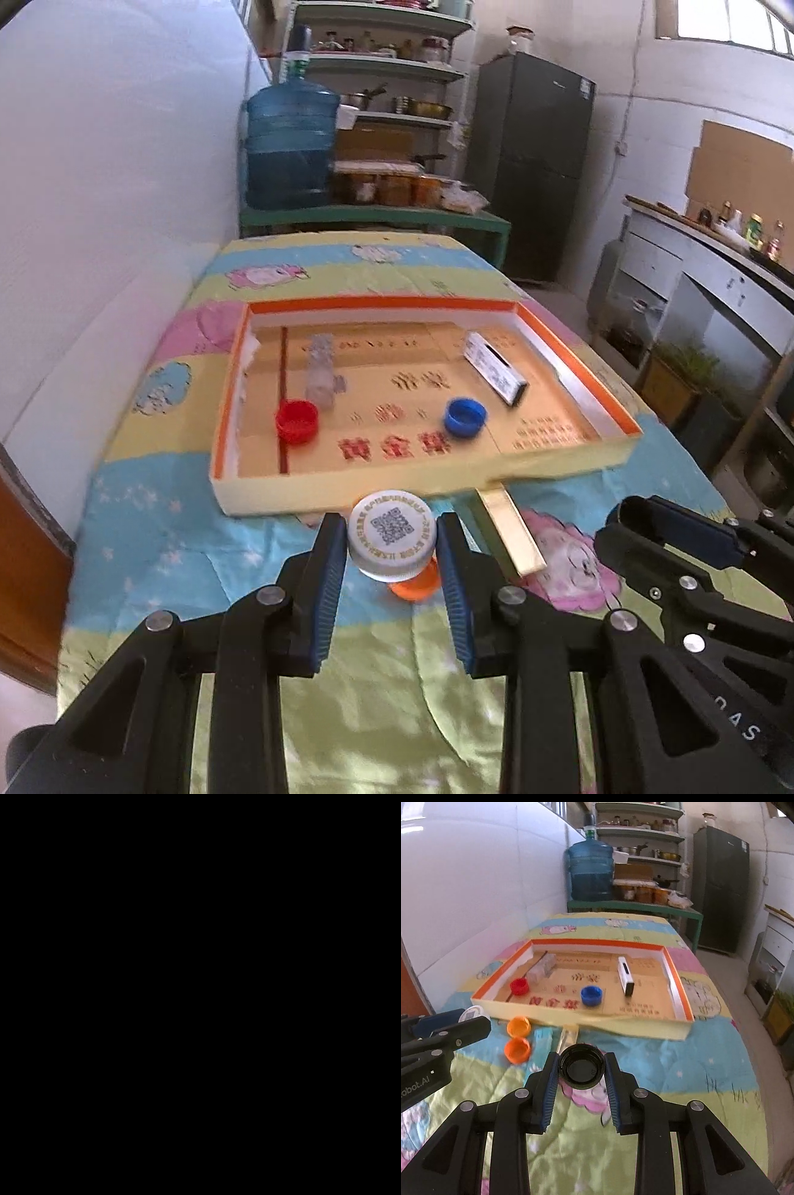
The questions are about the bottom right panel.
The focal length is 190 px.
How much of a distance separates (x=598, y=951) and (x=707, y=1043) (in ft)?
0.934

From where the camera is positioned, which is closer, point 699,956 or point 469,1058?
point 469,1058

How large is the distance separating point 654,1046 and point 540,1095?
16.6cm

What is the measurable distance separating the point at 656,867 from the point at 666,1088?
94.52 inches

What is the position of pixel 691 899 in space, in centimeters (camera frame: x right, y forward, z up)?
(111.1, 176.2, 115.3)

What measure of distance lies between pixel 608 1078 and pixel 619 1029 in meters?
0.123

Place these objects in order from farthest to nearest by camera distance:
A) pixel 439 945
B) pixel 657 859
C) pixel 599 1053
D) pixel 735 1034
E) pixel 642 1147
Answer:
pixel 657 859 → pixel 439 945 → pixel 735 1034 → pixel 599 1053 → pixel 642 1147

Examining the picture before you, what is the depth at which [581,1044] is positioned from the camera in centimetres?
12.0

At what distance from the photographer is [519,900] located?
19.75 inches

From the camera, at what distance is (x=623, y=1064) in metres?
0.188

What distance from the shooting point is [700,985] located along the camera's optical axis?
1.030ft

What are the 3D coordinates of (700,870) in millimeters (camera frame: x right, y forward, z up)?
(1128, 1405, 1375)

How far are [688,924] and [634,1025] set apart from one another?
2336 mm

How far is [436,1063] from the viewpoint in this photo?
0.197ft

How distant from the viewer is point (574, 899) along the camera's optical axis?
3.377 feet

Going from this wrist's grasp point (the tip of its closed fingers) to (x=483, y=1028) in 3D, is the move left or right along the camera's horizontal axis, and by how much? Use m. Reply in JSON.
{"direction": "left", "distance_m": 0.082}

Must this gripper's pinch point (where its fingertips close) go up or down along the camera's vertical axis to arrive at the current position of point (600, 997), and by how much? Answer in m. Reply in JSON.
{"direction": "up", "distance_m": 0.045}

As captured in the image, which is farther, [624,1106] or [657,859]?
[657,859]

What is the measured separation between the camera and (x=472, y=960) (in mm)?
342

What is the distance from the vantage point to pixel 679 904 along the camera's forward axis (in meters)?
0.930

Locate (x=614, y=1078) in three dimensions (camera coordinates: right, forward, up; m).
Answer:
(0.009, 0.086, -0.039)

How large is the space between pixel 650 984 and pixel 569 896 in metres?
0.961

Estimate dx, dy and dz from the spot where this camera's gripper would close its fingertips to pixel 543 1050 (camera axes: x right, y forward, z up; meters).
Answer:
(-0.049, 0.063, -0.012)

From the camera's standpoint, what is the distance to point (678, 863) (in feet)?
4.883

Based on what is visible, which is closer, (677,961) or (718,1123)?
(718,1123)

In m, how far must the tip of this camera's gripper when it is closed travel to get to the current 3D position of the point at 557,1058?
0.025

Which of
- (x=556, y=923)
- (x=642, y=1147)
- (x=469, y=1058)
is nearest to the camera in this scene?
(x=642, y=1147)
